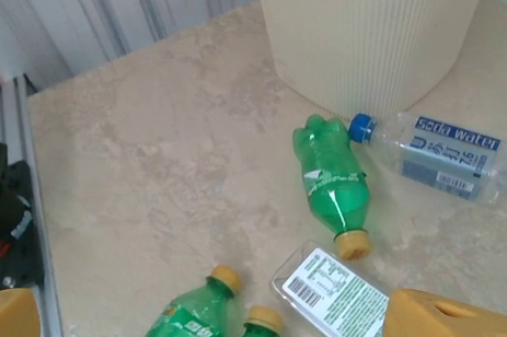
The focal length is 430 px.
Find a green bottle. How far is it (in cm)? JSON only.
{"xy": [333, 175], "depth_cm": 42.2}
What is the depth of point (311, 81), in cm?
53.1
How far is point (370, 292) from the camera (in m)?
0.364
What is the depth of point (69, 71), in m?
0.794
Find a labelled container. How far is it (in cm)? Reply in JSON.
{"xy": [345, 306], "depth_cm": 36.1}
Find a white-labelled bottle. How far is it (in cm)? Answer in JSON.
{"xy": [469, 164], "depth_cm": 40.2}
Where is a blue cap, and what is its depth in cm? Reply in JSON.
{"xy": [361, 126], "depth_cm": 47.7}
